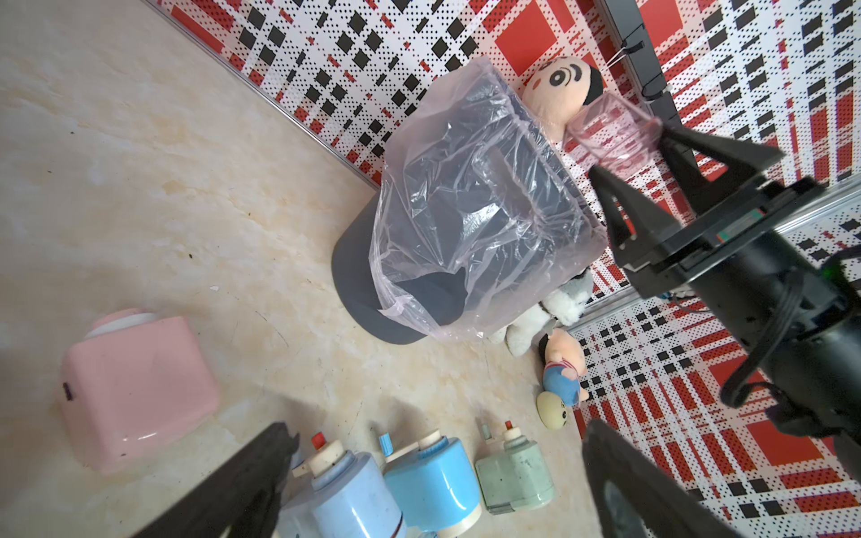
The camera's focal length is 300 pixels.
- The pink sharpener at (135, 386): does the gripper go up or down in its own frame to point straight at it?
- In the gripper frame, pointing straight at the pink sharpener at (135, 386) requires the gripper to move down.
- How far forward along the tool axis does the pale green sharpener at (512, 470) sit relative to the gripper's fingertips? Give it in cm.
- Something like 17.4 cm.
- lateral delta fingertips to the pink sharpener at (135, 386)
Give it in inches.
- It comes to 6.4 in left.
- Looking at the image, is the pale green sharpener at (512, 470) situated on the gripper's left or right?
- Right for the pale green sharpener at (512, 470).
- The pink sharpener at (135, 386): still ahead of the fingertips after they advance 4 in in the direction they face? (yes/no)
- no
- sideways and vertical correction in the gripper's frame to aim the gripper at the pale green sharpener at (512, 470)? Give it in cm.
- It's 10.0 cm right and 30.8 cm down in the gripper's frame.
